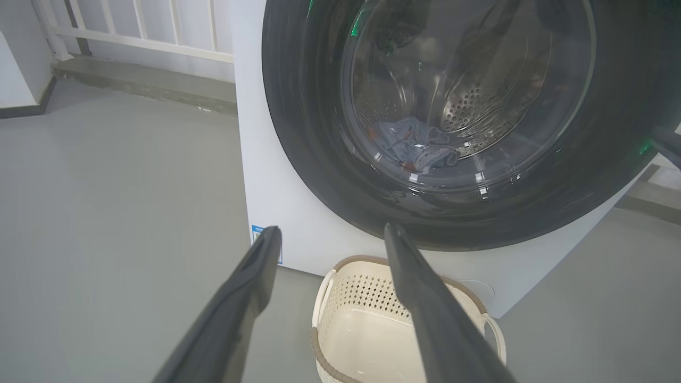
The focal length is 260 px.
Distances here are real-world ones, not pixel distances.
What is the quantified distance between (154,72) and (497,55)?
1540mm

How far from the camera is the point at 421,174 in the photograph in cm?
41.9

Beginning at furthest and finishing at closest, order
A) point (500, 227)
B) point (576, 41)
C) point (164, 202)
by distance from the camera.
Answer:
point (164, 202)
point (500, 227)
point (576, 41)

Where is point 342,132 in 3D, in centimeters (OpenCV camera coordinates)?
(0.4, -7.8, 37.8)

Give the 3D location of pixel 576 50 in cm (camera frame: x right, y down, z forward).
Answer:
(25.3, -14.5, 26.4)

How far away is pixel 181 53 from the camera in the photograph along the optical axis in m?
1.145

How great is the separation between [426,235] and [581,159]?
21.4 centimetres

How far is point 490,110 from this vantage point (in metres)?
0.355

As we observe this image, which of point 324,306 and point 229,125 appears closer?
point 324,306

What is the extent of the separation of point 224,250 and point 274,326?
0.745 feet

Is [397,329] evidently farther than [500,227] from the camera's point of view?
Yes

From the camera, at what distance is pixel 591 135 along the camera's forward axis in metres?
0.287

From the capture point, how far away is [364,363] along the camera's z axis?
0.480 m

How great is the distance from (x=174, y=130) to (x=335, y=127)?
96.4cm

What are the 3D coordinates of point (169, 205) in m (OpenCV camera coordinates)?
(-0.472, 0.055, 0.717)

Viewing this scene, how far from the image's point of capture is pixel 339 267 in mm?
478

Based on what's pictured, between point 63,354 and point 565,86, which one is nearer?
point 565,86

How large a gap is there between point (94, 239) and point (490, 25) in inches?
34.31

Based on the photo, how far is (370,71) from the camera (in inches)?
13.78

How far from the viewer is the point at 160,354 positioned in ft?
1.417

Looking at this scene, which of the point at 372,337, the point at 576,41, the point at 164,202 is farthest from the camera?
the point at 164,202

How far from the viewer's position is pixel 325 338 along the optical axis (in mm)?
494

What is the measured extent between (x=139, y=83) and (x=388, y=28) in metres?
1.329
